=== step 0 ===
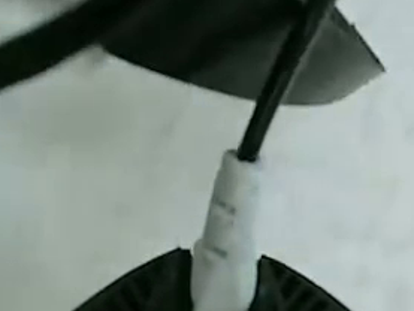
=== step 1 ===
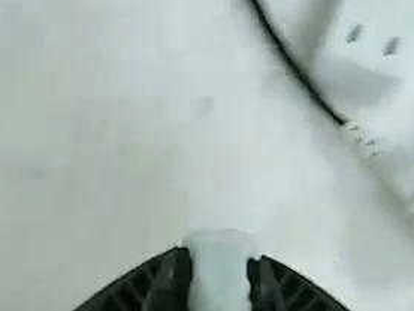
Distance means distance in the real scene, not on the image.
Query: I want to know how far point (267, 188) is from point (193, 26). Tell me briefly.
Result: Point (267, 188) and point (193, 26) are 60 millimeters apart.
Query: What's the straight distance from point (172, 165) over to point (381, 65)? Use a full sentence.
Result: The actual distance between point (172, 165) and point (381, 65) is close to 69 millimeters.
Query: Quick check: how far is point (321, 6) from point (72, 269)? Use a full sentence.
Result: In the real scene, point (321, 6) and point (72, 269) are separated by 118 millimeters, point to point.
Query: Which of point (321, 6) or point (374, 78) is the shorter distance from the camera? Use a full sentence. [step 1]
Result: In the comparison between point (321, 6) and point (374, 78), the closer to the camera is point (374, 78).
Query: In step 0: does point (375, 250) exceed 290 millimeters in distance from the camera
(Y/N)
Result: N
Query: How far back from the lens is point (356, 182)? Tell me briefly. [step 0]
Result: Point (356, 182) has a depth from the camera of 207 millimeters.
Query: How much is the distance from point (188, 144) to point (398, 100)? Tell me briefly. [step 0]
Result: The distance of point (188, 144) from point (398, 100) is about 69 millimeters.
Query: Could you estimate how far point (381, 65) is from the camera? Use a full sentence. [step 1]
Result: The estimated depth of point (381, 65) from the camera is 195 millimeters.
